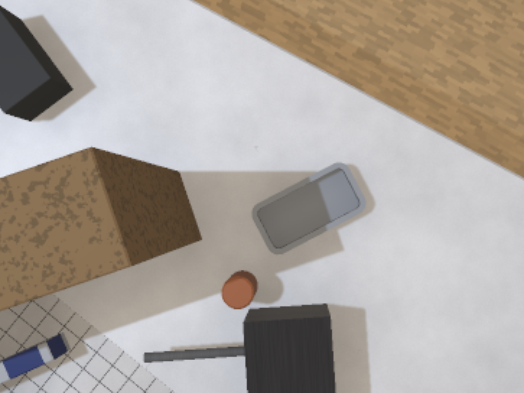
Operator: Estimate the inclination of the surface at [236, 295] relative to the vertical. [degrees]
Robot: 90°
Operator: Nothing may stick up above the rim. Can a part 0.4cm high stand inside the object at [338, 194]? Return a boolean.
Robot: True
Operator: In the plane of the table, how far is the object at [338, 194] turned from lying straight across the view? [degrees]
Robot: 28°
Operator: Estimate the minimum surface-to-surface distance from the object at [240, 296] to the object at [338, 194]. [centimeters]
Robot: 2.1cm
